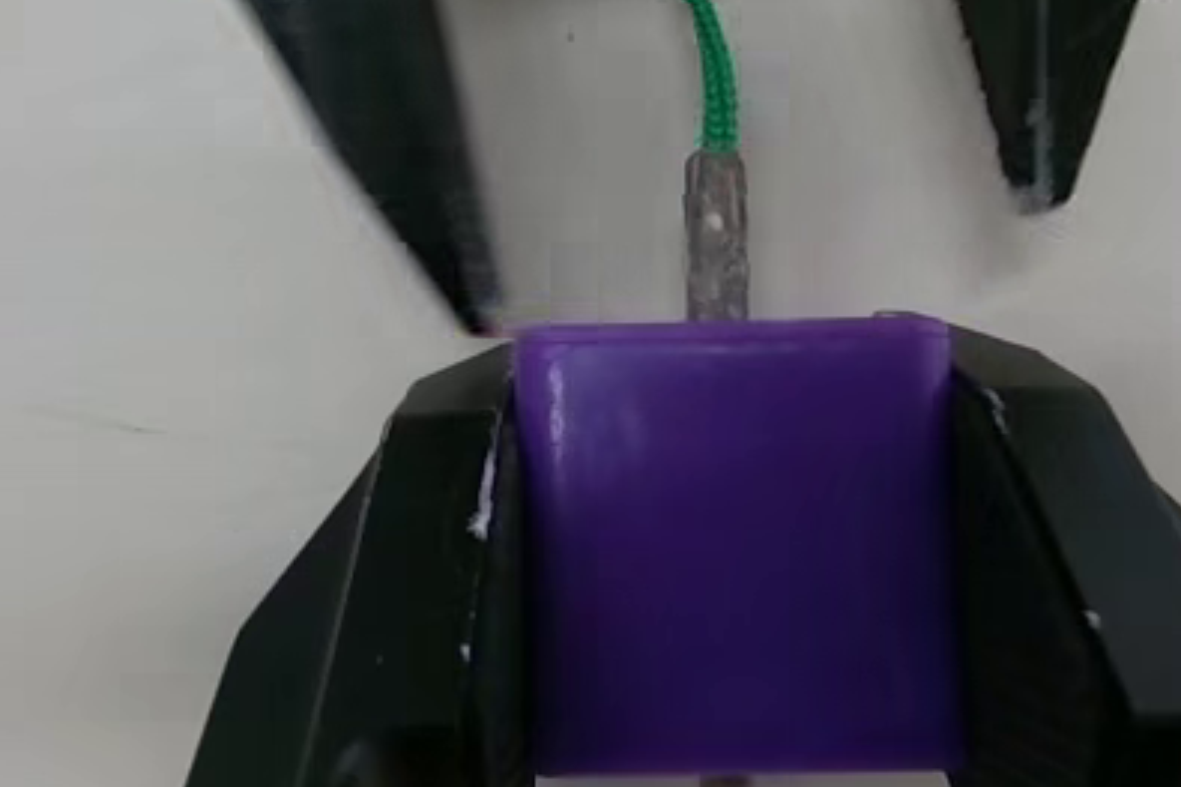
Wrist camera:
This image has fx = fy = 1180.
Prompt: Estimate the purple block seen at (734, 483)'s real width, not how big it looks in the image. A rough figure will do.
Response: about 27mm

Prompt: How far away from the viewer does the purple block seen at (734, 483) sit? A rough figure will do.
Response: about 77mm

